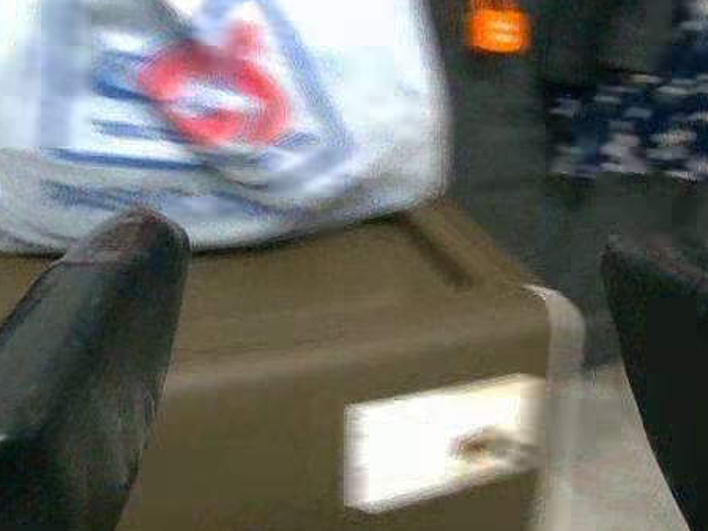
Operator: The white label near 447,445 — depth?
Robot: 33.1 cm
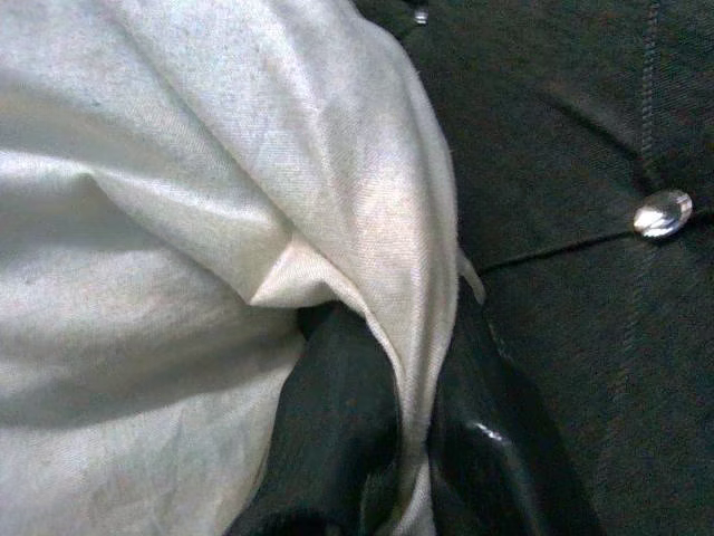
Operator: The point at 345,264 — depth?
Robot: 6.8 cm
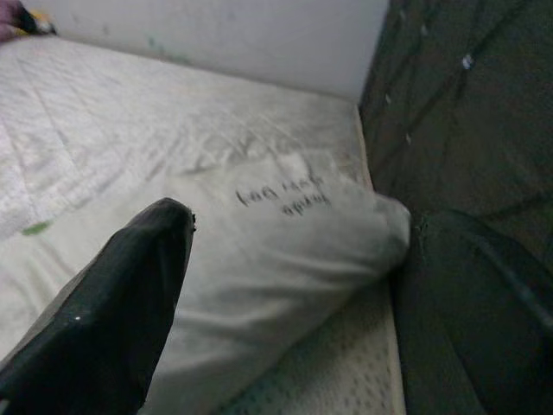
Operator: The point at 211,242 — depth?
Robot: 41.7 cm
